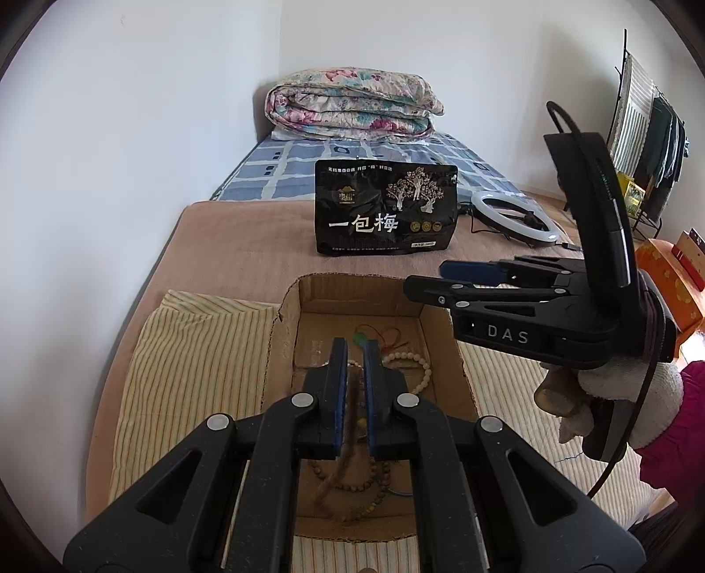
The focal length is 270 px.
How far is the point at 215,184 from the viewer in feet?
2.112

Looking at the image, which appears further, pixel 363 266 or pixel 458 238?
pixel 458 238

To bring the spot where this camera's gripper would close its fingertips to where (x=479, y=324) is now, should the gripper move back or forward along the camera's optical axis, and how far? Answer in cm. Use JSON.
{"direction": "back", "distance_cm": 1.8}

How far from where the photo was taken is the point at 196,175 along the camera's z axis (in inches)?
20.59

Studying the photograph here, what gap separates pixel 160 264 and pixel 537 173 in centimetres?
230.2

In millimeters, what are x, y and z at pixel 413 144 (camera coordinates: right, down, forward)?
(259, -583, 1070)

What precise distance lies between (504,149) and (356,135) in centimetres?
119.6

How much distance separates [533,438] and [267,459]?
31.6 cm

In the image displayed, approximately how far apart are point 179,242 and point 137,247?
0.093 m

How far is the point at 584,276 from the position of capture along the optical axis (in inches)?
4.99

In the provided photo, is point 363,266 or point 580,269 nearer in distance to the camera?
point 580,269

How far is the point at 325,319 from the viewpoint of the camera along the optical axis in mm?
329

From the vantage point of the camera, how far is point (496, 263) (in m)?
0.185

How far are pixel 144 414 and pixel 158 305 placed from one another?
0.168 m

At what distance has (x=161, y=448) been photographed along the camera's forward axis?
18.4 cm

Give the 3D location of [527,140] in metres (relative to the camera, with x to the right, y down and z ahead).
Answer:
(1.240, -0.979, 1.464)

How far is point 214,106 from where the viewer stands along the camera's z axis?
1.779 ft

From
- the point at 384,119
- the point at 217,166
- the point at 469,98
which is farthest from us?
the point at 469,98

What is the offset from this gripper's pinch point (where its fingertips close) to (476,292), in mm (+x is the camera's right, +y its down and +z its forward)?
(67, -27, 5)

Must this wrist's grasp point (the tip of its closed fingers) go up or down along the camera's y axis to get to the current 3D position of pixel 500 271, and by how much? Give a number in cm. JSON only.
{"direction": "up", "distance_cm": 4.0}

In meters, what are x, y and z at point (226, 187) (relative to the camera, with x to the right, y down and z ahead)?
(-0.344, -0.243, 0.649)

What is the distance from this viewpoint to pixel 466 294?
13.9 centimetres

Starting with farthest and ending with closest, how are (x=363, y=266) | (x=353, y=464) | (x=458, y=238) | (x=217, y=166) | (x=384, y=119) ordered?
(x=384, y=119) > (x=217, y=166) > (x=458, y=238) > (x=363, y=266) > (x=353, y=464)

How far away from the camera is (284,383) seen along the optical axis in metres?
0.244

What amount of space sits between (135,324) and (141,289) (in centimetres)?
8.7

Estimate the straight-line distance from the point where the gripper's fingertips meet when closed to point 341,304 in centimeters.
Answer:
20.0

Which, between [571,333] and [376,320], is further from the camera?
[376,320]
